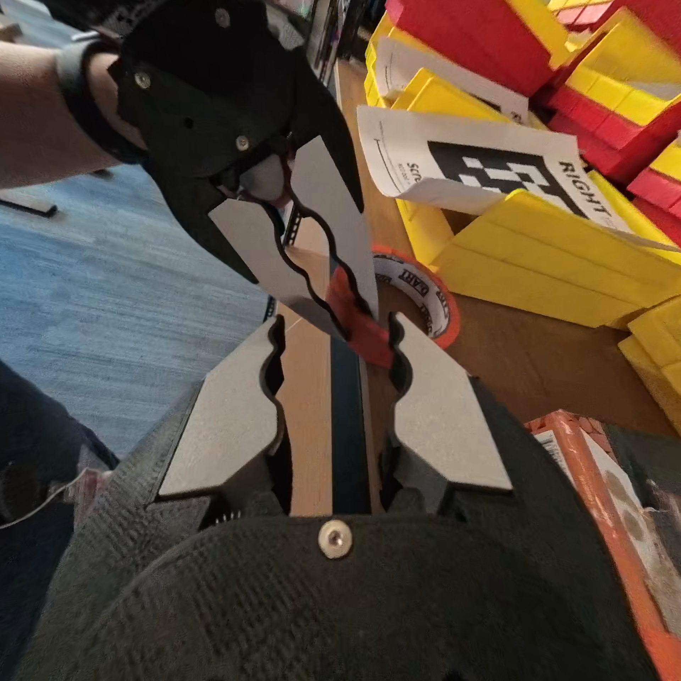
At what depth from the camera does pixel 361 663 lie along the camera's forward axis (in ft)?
0.12

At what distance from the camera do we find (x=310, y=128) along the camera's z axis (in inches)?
5.29

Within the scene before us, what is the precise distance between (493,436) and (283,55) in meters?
0.17

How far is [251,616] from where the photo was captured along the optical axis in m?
0.04

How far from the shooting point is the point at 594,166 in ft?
1.28

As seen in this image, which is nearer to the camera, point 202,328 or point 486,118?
point 486,118

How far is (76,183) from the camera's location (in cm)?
165.3

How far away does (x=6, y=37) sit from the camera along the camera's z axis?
3.204 feet

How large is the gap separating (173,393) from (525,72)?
145.4cm

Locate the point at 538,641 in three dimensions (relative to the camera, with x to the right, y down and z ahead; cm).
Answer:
(2.7, 4.2, 4.0)

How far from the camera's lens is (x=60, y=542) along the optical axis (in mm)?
187

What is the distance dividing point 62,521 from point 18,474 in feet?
0.15

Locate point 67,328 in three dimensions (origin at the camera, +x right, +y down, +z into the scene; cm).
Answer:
(-116.2, -5.1, 121.8)

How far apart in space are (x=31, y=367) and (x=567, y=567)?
1.61 metres

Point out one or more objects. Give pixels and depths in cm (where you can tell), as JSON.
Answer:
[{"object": "orange box", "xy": [589, 497]}, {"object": "black-and-white marker", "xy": [479, 166], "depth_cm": 30.5}, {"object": "tape roll", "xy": [442, 291], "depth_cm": 22.2}]

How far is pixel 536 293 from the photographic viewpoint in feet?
0.93

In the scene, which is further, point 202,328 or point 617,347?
point 202,328

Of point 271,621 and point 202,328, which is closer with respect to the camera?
point 271,621
